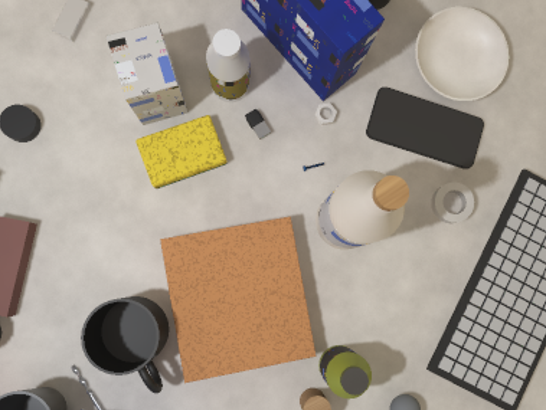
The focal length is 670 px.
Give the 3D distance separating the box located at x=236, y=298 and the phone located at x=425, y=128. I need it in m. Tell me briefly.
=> Close to 0.337 meters.
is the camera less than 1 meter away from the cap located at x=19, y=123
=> Yes.
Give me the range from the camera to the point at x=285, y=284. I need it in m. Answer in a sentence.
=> It's 0.826 meters away.
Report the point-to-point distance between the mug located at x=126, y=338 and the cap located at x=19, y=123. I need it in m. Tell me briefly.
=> ~0.297 meters
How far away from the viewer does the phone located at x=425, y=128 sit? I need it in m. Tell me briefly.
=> 0.890 meters, roughly.
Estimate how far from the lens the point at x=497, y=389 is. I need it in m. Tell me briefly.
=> Roughly 0.848 meters.
